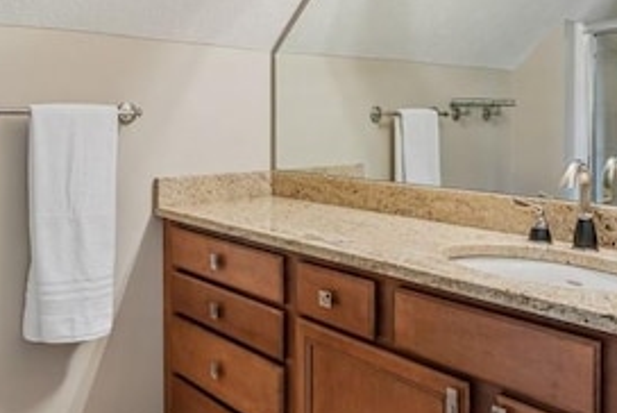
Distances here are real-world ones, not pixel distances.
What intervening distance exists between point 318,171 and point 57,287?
100cm

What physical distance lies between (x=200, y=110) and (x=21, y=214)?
712mm

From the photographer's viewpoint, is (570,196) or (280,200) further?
(280,200)

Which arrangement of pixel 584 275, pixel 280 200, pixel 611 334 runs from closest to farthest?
pixel 611 334 → pixel 584 275 → pixel 280 200

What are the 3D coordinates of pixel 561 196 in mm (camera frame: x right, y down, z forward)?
(633, -43, 1777)

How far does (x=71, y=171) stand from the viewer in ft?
5.79

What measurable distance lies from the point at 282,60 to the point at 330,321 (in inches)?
45.2

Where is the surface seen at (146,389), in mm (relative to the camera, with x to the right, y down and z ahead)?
(-570, 614, 2187)

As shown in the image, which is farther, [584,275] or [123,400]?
[123,400]

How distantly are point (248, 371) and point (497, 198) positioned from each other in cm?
84

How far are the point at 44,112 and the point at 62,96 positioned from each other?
0.42 ft

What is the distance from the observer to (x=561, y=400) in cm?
122

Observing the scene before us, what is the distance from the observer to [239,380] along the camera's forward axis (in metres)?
1.86

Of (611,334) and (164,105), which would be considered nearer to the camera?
(611,334)

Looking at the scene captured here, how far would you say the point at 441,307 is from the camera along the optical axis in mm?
1365

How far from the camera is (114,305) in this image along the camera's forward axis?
6.72ft

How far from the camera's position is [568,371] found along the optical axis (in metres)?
1.20

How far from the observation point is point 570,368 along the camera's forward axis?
120cm

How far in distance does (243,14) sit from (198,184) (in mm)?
616

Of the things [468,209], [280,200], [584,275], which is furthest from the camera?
[280,200]

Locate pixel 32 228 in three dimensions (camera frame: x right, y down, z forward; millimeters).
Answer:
(-806, 65, 1738)

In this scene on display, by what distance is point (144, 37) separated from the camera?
1961mm

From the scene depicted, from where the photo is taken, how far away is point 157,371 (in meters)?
2.21
